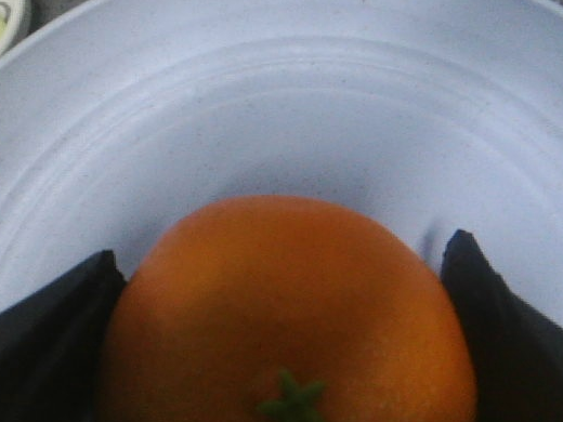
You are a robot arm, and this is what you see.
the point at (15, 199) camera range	15.2 cm
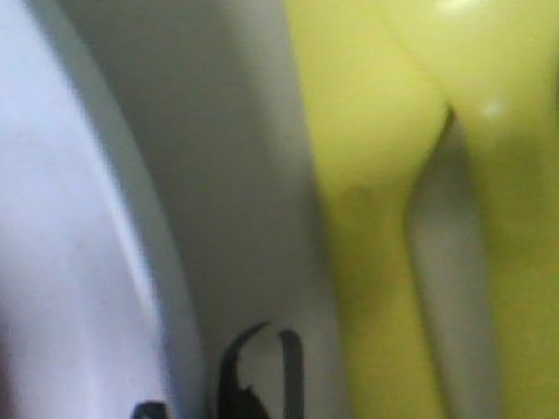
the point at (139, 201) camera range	12.5 cm
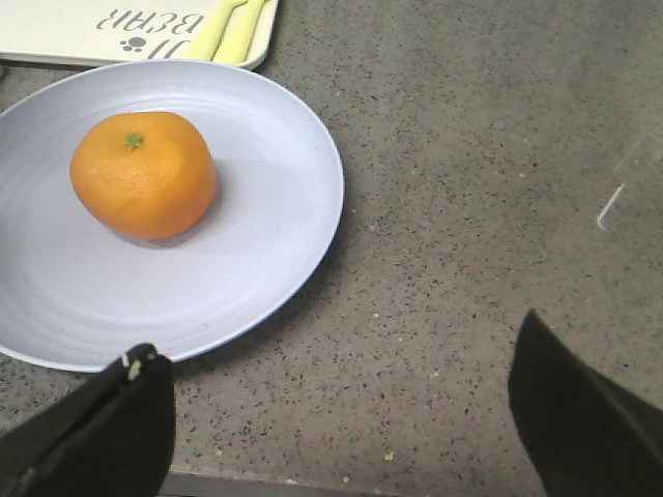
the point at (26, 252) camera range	29.9 cm
